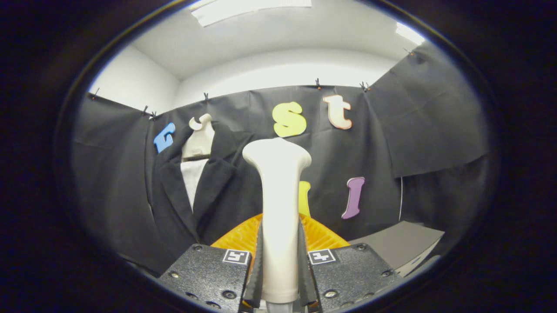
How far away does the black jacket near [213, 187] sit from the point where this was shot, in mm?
260 mm
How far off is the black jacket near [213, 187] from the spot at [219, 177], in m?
0.027 m
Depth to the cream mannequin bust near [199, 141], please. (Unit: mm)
323 mm
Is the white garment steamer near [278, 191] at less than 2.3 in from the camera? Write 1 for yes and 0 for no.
0
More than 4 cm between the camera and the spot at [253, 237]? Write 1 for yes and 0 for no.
1
